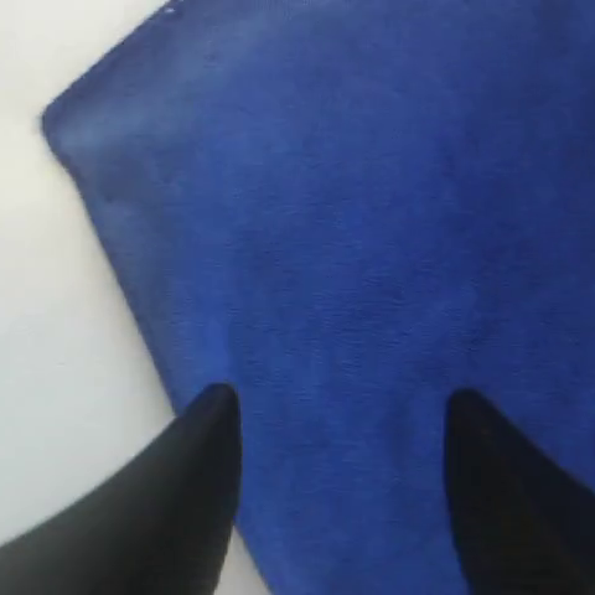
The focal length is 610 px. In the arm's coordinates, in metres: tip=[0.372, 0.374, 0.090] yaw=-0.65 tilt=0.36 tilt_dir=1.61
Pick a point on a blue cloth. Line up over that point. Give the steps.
Blue cloth: at (365, 207)
Where the gripper would land: (393, 365)
Offset right in the image ≈ -0.010 m
Offset up in the image ≈ 0.048 m
Image right, in the arm's axes = (cos(yaw), sin(yaw)) = (cos(-0.65), sin(-0.65)) = (0.796, -0.605)
Image up, in the arm's axes = (-sin(yaw), cos(yaw)) = (0.605, 0.796)
Move = offset right × image right + offset up × image up = -0.010 × (0.796, -0.605) + 0.048 × (0.605, 0.796) = (0.021, 0.044) m
Target = tip + move = (0.372, 0.374) + (0.021, 0.044) = (0.393, 0.418) m
Length of the move = √(0.021² + 0.044²) = 0.049 m
Lined up already (within 0.02 m)? 0.049 ≥ 0.02, so no
